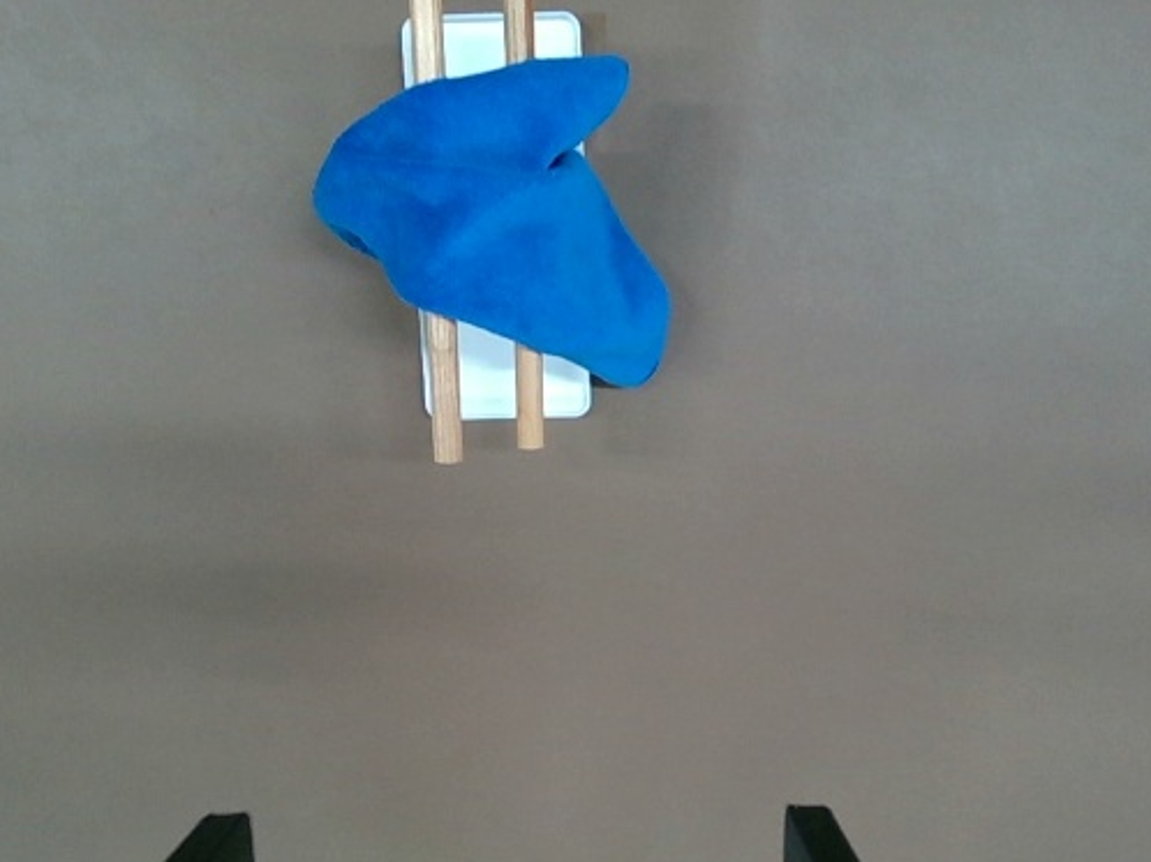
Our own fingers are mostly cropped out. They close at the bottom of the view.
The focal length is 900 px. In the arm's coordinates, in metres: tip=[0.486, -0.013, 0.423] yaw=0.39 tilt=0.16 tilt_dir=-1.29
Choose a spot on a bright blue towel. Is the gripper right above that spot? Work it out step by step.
Bright blue towel: at (463, 186)
Going straight down, the gripper lands at: (575, 422)
Error right in the picture ≈ -0.046 m
Error up in the picture ≈ 0.137 m
Picture right, in the arm's axes = (cos(yaw), sin(yaw)) = (cos(0.39), sin(0.39)) = (0.925, 0.380)
Picture up, in the arm's axes = (-sin(yaw), cos(yaw)) = (-0.380, 0.925)
Move = error right × picture right + error up × picture up = -0.046 × (0.925, 0.380) + 0.137 × (-0.380, 0.925) = (-0.095, 0.109) m
New position = tip + move = (0.486, -0.013) + (-0.095, 0.109) = (0.391, 0.096) m
Length of the move = √((-0.095)² + 0.109²) = 0.145 m
Lined up (within 0.02 m)? 0.145 ≥ 0.02, so no
